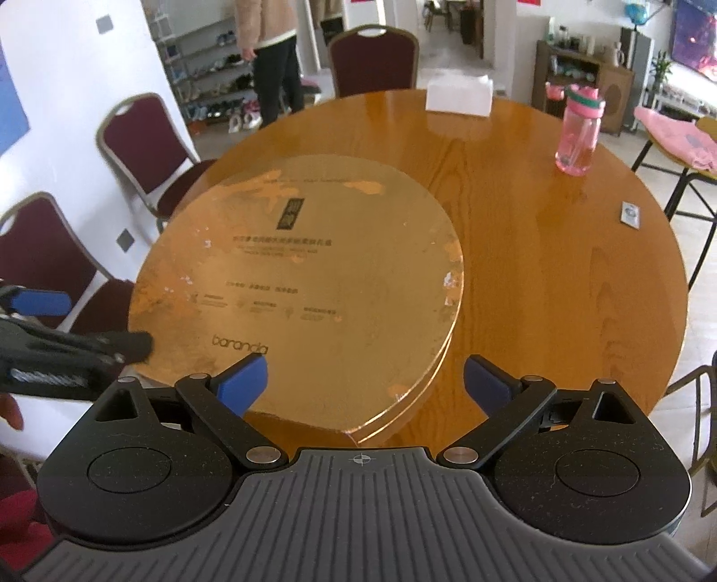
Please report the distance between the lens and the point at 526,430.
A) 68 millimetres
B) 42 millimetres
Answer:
A
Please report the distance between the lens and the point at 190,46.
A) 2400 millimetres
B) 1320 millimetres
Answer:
A
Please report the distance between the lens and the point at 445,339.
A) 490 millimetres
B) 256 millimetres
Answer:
B
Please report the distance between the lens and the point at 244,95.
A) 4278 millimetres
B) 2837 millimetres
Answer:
B
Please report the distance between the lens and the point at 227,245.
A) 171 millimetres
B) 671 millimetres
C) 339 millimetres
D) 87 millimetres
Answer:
C
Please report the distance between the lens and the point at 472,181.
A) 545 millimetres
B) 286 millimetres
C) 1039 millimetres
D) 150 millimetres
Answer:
A
